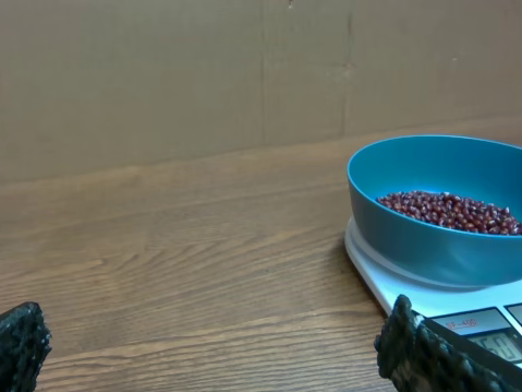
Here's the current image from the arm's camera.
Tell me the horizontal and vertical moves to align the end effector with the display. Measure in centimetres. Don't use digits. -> right: nineteen centimetres, down: thirteen centimetres
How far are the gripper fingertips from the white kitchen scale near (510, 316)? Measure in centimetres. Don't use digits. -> twenty-eight centimetres
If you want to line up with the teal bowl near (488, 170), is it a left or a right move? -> right
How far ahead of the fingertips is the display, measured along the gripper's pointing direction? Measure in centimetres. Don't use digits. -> eleven centimetres
